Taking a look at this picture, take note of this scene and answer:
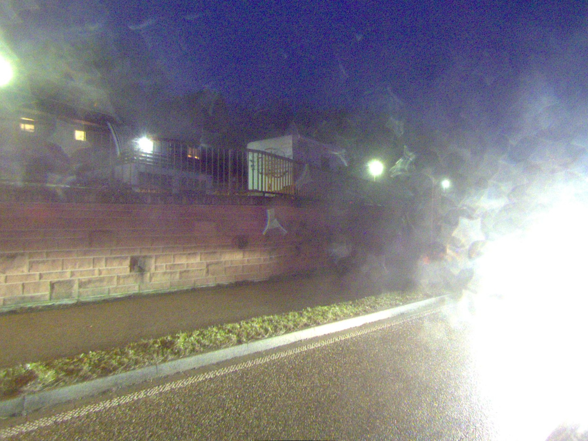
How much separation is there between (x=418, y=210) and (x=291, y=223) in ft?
45.8

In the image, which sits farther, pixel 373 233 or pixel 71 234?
pixel 373 233

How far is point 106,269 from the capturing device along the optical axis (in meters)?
6.02

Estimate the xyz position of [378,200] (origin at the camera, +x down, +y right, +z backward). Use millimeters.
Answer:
(-837, 3644, -15624)

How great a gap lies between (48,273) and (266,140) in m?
9.84

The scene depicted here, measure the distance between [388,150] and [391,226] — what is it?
54.4 m

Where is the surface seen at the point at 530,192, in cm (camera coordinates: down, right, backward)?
(-182, 1615, -2481)

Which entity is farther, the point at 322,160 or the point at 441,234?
the point at 441,234

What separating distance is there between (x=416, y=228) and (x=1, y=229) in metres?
18.3

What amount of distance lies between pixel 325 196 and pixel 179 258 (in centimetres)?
557

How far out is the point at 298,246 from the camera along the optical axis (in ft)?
30.2

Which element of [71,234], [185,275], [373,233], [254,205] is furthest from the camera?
[373,233]

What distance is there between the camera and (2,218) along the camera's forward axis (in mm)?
5190

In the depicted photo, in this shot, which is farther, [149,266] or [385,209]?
[385,209]

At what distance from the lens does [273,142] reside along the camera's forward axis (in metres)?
14.0

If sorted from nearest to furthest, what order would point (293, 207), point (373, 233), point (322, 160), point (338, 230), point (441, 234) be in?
point (293, 207) → point (338, 230) → point (373, 233) → point (322, 160) → point (441, 234)

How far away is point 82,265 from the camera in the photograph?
5816 millimetres

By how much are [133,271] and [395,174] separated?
57.4 m

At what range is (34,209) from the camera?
17.9 ft

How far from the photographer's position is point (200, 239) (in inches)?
279

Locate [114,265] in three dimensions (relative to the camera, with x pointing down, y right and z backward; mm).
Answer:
(718, -2987, -6111)

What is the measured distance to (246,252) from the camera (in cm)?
769

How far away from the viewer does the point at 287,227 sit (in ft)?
28.9
